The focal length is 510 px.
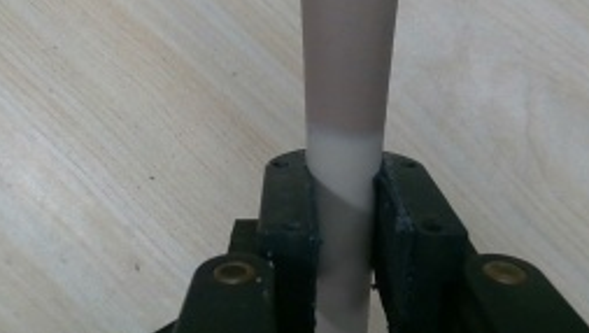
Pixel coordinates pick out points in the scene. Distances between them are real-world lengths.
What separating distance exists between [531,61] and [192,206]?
0.121 metres

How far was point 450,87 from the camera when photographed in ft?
0.545

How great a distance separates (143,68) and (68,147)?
0.036m

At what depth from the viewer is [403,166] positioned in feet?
0.304

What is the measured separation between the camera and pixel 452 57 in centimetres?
16.6

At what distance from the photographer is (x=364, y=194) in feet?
0.290

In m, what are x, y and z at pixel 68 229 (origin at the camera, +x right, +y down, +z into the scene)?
(-0.074, 0.020, 0.165)

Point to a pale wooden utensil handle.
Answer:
[343, 117]

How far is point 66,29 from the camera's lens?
0.556 feet

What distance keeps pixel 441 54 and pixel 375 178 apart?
0.306ft

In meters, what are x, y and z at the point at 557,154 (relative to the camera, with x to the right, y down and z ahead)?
(0.086, -0.004, 0.164)

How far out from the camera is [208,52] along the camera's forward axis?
168 mm

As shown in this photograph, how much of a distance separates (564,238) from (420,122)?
0.060 m

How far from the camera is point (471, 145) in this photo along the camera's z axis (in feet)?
0.541

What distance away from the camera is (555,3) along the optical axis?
0.167m
